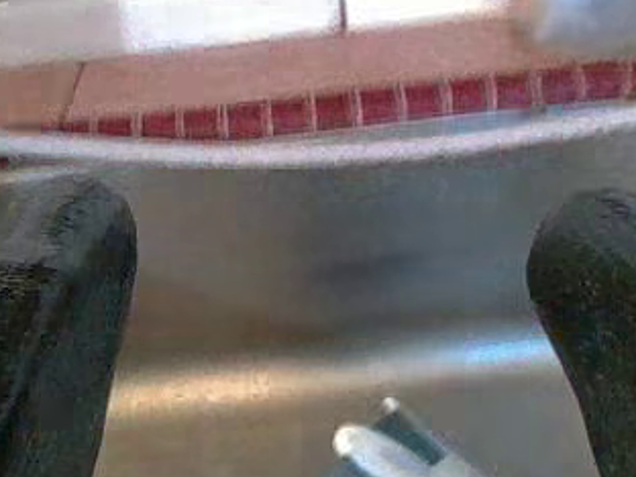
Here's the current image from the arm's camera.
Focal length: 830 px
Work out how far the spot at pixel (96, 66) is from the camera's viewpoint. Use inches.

15.4 in.

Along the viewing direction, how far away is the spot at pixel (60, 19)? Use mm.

389 mm.

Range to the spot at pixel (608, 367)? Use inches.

3.5 in.

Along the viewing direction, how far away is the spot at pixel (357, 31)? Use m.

0.391 m.

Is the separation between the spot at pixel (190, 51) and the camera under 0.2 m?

No.

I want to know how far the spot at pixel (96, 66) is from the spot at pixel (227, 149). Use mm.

104 mm.

